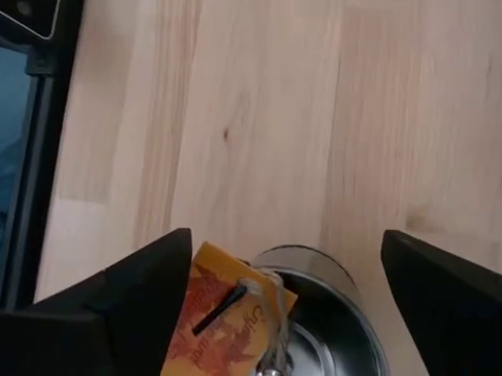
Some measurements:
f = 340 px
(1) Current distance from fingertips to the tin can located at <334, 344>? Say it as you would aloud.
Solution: Three centimetres.
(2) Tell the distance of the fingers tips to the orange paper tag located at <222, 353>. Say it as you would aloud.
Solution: Four centimetres.
